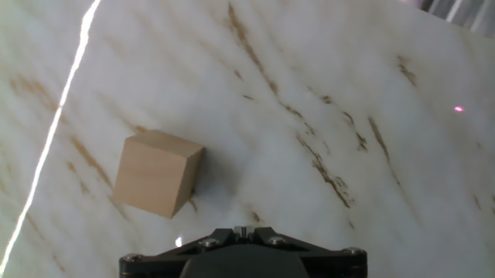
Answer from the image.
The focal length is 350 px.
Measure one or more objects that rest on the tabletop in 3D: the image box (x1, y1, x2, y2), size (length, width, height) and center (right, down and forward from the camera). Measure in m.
brown cardboard box: [113, 131, 203, 218]; [0.060, 0.059, 0.057]; [-0.077, 0.028, 0.325] m

